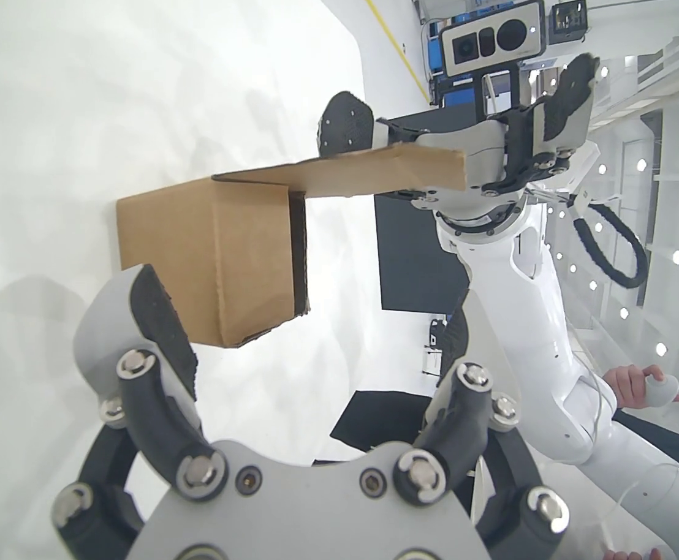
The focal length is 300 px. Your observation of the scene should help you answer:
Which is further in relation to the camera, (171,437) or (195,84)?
(195,84)

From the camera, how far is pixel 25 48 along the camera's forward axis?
11.0 cm

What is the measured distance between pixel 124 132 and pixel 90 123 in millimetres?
19

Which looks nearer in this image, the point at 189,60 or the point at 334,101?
the point at 334,101

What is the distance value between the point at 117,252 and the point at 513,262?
342 millimetres

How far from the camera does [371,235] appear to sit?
0.582 metres

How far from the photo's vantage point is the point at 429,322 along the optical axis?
6.349 m

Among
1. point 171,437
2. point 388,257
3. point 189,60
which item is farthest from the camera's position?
point 388,257

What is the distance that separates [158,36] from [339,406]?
1.541ft

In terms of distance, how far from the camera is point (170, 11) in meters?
0.181

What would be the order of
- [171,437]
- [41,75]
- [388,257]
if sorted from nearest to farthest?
[171,437]
[41,75]
[388,257]

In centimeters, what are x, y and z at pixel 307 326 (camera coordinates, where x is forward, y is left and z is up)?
(36.1, 3.9, -5.8)

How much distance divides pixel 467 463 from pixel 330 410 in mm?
389

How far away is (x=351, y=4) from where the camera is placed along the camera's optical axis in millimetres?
2258

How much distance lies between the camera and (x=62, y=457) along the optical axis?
12.6 cm

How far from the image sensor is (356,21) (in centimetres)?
234.3

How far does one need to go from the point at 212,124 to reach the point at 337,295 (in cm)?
28.5

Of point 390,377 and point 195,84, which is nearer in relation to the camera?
point 195,84

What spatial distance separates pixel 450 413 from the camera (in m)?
0.076

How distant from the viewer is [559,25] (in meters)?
5.095

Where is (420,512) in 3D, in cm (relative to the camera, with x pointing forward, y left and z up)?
(5.5, -1.5, -4.3)

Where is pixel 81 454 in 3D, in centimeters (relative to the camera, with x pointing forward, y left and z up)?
(13.5, 13.5, -9.2)
